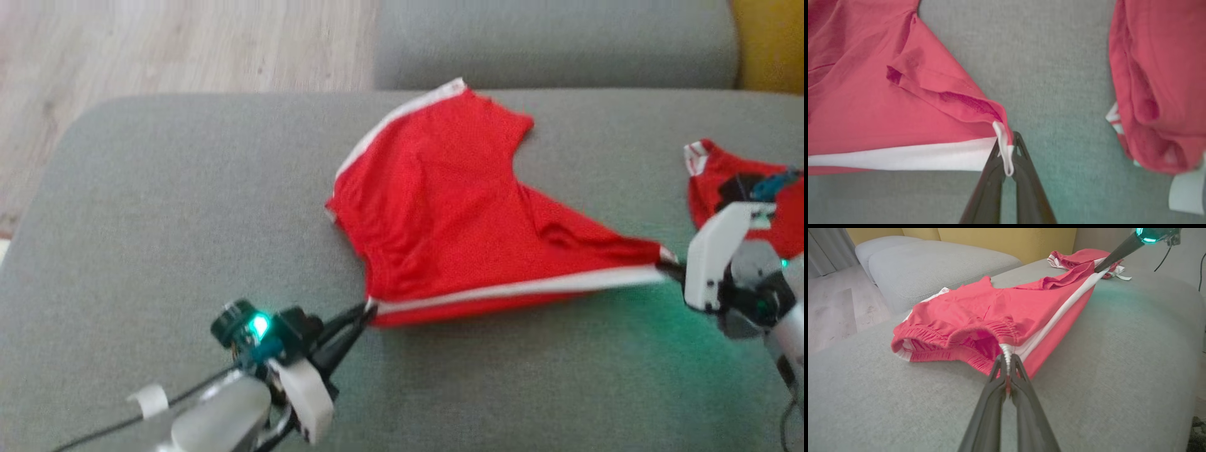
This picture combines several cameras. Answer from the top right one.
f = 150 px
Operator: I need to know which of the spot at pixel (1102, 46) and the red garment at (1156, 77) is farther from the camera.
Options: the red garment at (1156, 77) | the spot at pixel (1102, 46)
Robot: the spot at pixel (1102, 46)
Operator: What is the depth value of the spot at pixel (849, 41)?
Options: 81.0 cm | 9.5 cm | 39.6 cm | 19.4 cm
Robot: 19.4 cm
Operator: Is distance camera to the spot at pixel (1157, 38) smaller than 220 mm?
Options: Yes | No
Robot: Yes
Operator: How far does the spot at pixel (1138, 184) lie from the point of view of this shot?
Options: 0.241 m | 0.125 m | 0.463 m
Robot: 0.125 m
